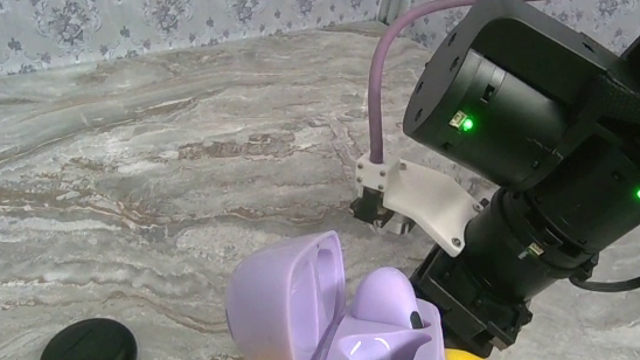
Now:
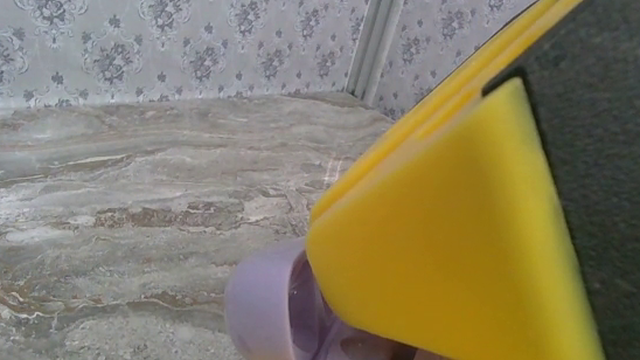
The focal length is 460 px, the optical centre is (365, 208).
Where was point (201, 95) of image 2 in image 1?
[245, 35]
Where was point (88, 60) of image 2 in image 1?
[147, 13]
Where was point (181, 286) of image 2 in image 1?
[253, 203]
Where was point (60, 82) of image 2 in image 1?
[127, 35]
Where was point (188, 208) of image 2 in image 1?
[249, 140]
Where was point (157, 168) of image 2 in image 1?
[219, 108]
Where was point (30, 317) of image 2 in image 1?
[149, 228]
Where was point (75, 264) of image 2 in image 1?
[171, 189]
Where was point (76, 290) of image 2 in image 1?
[176, 208]
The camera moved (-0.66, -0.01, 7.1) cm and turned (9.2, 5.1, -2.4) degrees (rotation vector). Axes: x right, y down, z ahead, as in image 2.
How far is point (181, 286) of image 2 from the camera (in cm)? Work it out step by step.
In image 1: (253, 203)
Lens distortion: small
Corrected for the turn = (253, 203) rotated by (-9.2, -5.1, 2.4) degrees = (206, 272)
Disparity in x = 206 - 181 = 25 px
Pixels from centre = 206 - 365 = -159 px
Depth = (focal length * move right - pixels from centre * move ahead) / disparity = (460 * (-0.66) - (-159) * 7.1) / 25 = (-303.6 - (-1128.9)) / 25 = 825.3 / 25 = 33.0 cm
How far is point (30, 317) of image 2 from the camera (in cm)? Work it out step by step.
In image 1: (149, 228)
Lens distortion: small
Corrected for the turn = (149, 228) rotated by (-9.2, -5.1, 2.4) degrees = (90, 295)
Disparity in x = 90 - 30 = 60 px
Pixels from centre = 90 - 365 = -275 px
Depth = (focal length * move right - pixels from centre * move ahead) / disparity = (460 * (-0.66) - (-275) * 7.1) / 60 = (-303.6 - (-1952.5)) / 60 = 1648.9 / 60 = 27.5 cm
